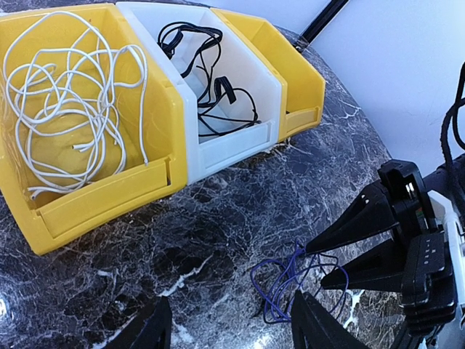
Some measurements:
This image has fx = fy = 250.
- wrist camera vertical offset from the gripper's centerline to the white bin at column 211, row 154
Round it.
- Move 1 inch up.
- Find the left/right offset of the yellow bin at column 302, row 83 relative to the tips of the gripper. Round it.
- Close to 4 inches to the right.
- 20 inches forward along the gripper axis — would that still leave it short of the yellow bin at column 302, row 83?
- no
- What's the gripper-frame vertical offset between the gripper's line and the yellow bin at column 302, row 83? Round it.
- It's 3 inches up.
